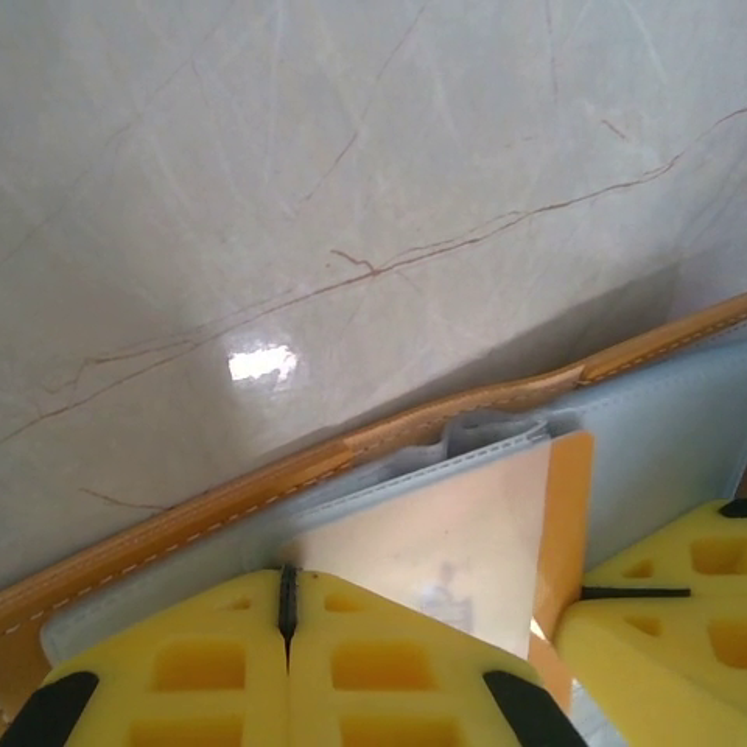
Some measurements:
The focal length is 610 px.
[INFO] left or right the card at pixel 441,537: right
